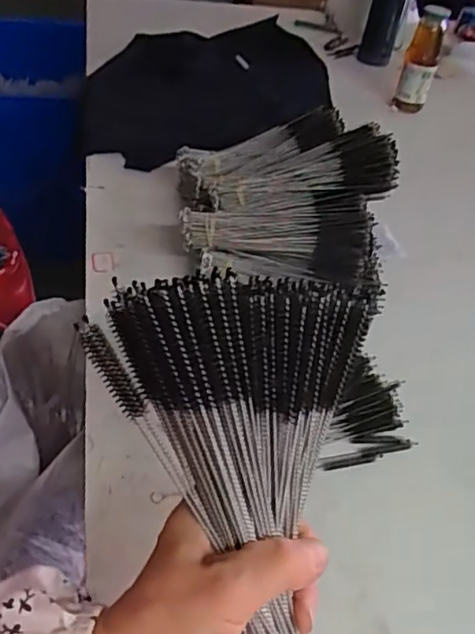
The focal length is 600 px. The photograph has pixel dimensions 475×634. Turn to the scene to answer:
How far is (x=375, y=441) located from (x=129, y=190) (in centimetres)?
50.6

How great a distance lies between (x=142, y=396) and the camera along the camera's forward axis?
0.279 meters

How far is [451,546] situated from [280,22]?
123.6 centimetres

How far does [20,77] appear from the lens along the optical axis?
6.386ft

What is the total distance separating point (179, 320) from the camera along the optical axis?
0.240 meters

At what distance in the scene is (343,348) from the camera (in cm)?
26.5

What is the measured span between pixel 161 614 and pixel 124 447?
10.36 inches

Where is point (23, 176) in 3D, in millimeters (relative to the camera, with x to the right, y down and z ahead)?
(-543, -354, 1542)

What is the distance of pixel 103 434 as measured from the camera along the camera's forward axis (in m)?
0.498

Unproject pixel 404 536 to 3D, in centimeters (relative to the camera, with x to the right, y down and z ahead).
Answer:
(13.1, 17.3, 46.9)

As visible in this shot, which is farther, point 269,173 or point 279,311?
point 269,173

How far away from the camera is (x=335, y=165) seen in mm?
651

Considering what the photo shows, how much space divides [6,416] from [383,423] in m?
0.471

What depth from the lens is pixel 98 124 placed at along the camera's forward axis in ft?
3.667

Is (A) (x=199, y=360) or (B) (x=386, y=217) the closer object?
(A) (x=199, y=360)

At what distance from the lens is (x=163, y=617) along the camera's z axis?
0.233m

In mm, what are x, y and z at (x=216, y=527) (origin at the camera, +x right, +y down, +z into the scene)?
(-9, 92, 258)

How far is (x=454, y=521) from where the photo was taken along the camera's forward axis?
0.487 meters

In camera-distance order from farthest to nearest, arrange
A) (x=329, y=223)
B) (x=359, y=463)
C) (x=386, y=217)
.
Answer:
(x=386, y=217)
(x=329, y=223)
(x=359, y=463)

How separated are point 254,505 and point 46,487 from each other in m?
0.466

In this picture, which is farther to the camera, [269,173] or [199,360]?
[269,173]

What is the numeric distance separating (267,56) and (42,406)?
2.820 ft

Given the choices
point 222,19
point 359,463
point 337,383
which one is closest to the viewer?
point 337,383
